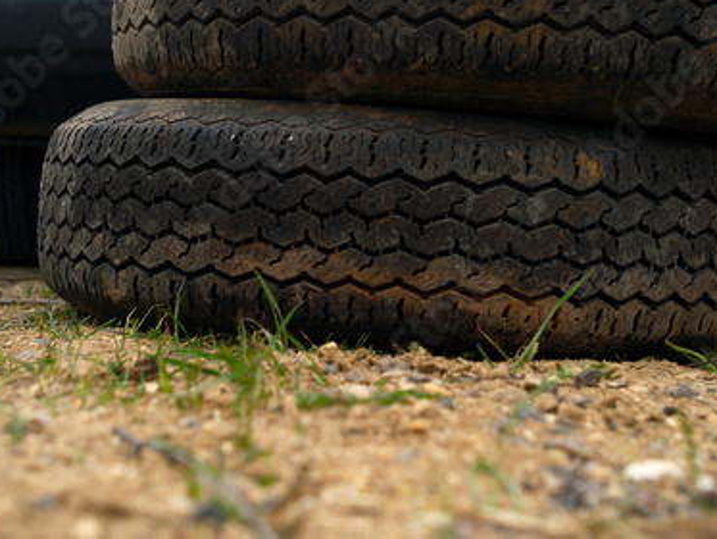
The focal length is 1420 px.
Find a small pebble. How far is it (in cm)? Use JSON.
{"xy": [652, 470], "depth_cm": 90.8}
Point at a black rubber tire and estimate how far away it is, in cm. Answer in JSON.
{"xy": [396, 228], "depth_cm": 113.9}
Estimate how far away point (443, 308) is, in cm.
114.0
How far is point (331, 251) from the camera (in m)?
1.147
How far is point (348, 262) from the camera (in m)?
1.145
